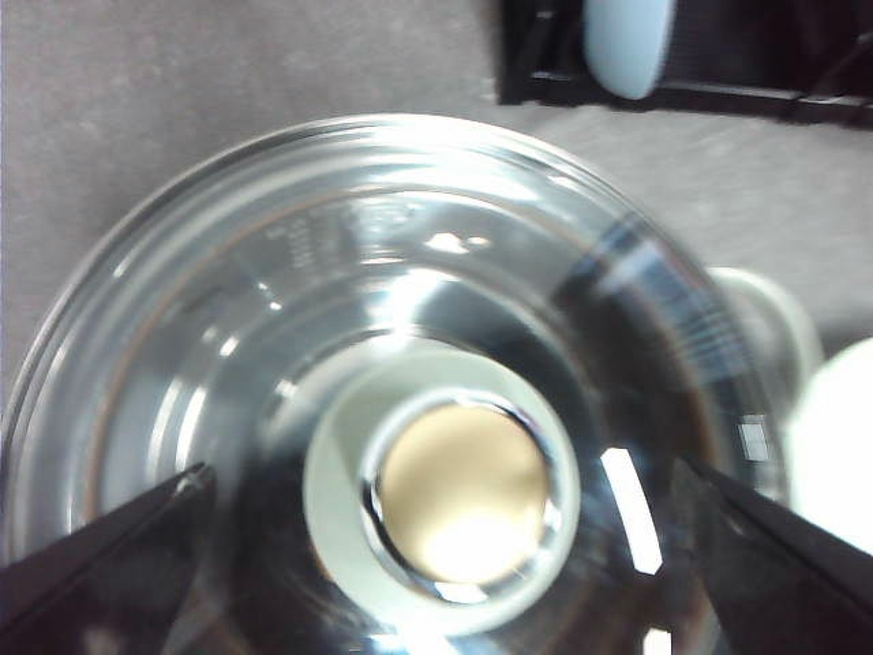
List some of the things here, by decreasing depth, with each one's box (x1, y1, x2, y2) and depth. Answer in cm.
- black plastic basket: [499, 0, 873, 128], 40.5 cm
- light blue plastic object: [584, 0, 675, 100], 28.8 cm
- glass pot lid: [1, 115, 779, 654], 16.0 cm

